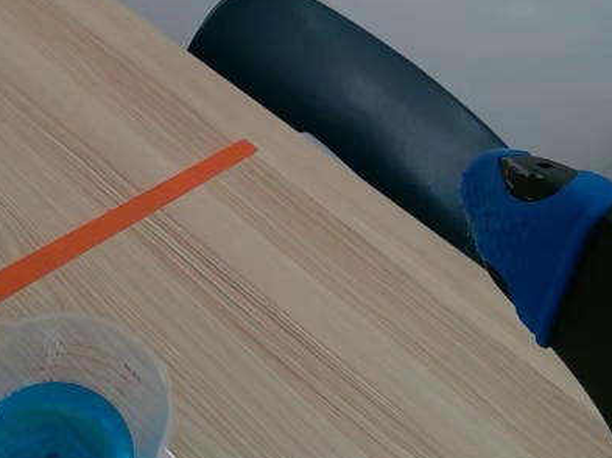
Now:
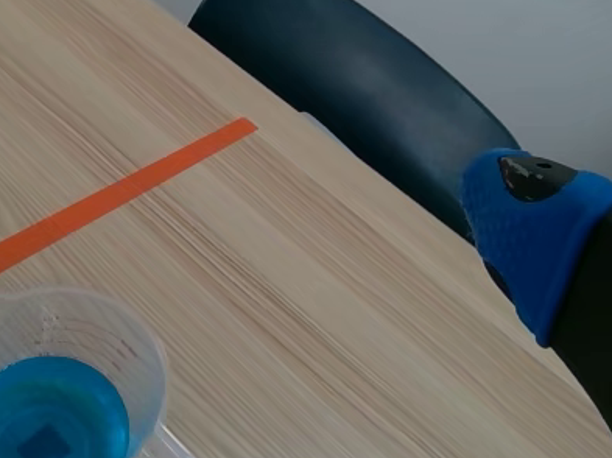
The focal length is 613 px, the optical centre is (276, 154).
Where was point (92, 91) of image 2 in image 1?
[94, 116]
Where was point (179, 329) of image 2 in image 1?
[183, 352]
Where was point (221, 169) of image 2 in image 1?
[223, 191]
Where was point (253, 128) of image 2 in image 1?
[253, 150]
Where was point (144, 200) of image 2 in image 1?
[146, 223]
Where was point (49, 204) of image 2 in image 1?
[51, 230]
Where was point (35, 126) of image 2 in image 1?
[37, 153]
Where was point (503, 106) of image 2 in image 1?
[504, 121]
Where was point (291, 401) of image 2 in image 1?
[297, 422]
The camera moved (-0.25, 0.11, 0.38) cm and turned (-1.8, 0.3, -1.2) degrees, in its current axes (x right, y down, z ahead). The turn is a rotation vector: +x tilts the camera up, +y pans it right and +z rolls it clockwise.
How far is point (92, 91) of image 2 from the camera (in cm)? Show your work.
In image 1: (94, 116)
Lens distortion: small
Without the rotation = (94, 116) rotated by (1.8, -0.3, 1.2) degrees = (91, 93)
Disparity in y = 93 − 91 = 2 px, too small to triangulate
Depth by eye ≈ 53.2 cm
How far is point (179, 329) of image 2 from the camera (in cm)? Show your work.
In image 1: (183, 352)
Lens distortion: small
Without the rotation = (183, 352) rotated by (1.8, -0.3, 1.2) degrees = (177, 329)
Disparity in x = 177 − 179 = -2 px, too small to triangulate
Depth by eye ≈ 39.4 cm
